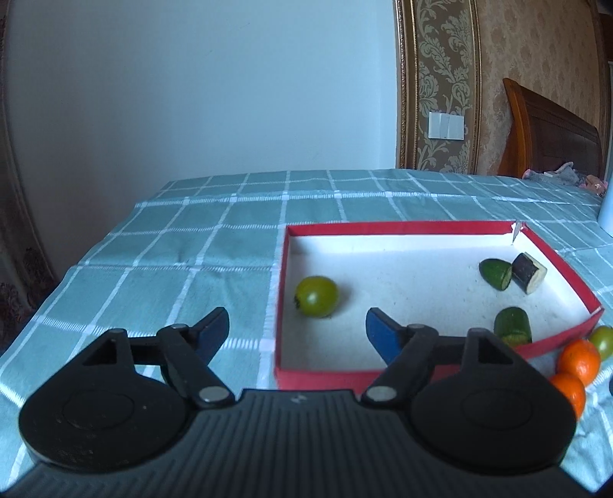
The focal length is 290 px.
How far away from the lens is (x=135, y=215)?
0.46 meters

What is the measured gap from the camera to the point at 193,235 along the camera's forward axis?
376mm

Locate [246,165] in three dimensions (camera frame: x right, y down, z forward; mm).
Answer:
(-150, -223, 806)

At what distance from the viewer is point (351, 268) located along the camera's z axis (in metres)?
0.29

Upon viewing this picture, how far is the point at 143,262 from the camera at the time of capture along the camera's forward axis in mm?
318

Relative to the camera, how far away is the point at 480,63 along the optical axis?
742mm

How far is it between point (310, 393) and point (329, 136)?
33.37 inches

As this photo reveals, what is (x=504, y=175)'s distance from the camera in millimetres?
1009

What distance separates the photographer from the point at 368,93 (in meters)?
0.79

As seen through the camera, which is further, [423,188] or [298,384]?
[423,188]

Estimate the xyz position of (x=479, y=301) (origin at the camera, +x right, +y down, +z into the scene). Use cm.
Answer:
(17.5, 5.7, 23.3)

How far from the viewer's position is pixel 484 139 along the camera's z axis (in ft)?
3.12

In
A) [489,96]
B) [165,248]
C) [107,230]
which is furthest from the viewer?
[489,96]

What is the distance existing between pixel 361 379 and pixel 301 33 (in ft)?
2.76

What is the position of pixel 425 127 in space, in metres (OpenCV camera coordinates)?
(0.407, -0.367, 0.802)

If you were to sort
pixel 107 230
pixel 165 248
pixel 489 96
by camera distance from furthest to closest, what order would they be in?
pixel 489 96
pixel 107 230
pixel 165 248

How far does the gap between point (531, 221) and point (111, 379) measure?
0.58 meters

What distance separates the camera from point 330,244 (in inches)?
12.36

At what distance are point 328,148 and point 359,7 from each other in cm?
48.0

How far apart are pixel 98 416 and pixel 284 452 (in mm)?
41

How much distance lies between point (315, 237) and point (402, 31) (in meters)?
0.75

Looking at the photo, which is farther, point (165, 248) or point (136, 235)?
point (136, 235)
